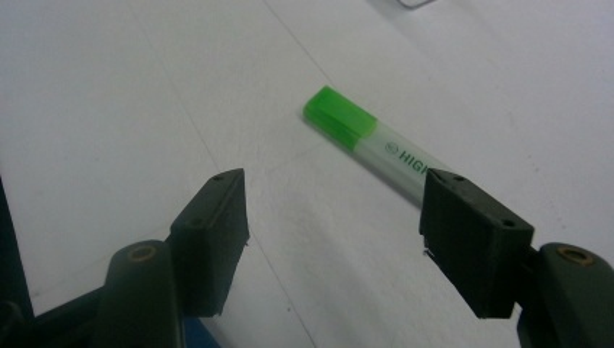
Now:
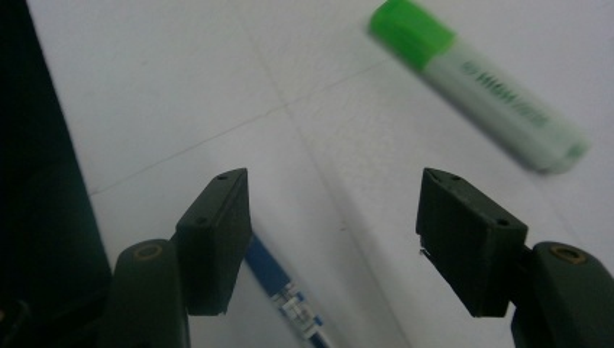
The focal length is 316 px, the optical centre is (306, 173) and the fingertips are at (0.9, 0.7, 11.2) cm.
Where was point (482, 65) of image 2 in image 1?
[402, 145]
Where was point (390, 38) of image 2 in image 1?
[323, 124]
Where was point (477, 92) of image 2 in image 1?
[401, 168]
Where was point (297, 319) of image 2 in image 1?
out of view
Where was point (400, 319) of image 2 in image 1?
out of view
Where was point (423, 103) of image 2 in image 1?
[357, 180]
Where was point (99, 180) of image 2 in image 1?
[41, 281]
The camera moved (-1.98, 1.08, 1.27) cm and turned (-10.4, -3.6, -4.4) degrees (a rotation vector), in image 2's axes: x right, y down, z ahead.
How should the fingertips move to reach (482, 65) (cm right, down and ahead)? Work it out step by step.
Same point in image 1: (402, 145)
Lens distortion: small
Without the rotation = (402, 145) rotated by (10.4, 3.6, 4.4) degrees = (432, 93)
Shift in x = 432 − 482 = -50 px
Pixels from centre = 432 − 306 = 126 px
Depth = (focal length × move right − pixels from centre × move ahead) ÷ shift = (316 × (-1.98) − 126 × 1.27) ÷ (-50) = (-625.68 − 160.02) ÷ (-50) = -785.7 ÷ (-50) = 15.7 cm
Right of the camera ≈ 8.9 cm
Down from the camera ≈ -5.4 cm
Offset = (right, down, depth) − fingertips = (8.9, -5.4, 15.7) − (0.9, 0.7, 11.2) = (8.0, -6.1, 4.5) cm
Is that point where the fingertips would close? no
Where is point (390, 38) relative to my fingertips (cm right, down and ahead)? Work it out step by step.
Same point in image 1: (323, 124)
Lens distortion: small
Without the rotation = (323, 124) rotated by (10.4, 3.6, 4.4) degrees = (350, 65)
Shift in x = 350 − 390 = -40 px
Pixels from centre = 350 − 306 = 44 px
Depth = (focal length × move right − pixels from centre × move ahead) ÷ shift = (316 × (-1.98) − 44 × 1.27) ÷ (-40) = (-625.68 − 55.88) ÷ (-40) = -681.56 ÷ (-40) = 17.0 cm
Right of the camera = (x − centre x) × depth ÷ focal length = (390 − 306) × 17.0 ÷ 316 = 4.5 cm
Down from the camera = (y − centre y) × depth ÷ focal length = (38 − 173) × 17.0 ÷ 316 = -7.3 cm
Offset = (right, down, depth) − fingertips = (4.5, -7.3, 17.0) − (0.9, 0.7, 11.2) = (3.6, -8.0, 5.8) cm
Is that point where the fingertips would close? no
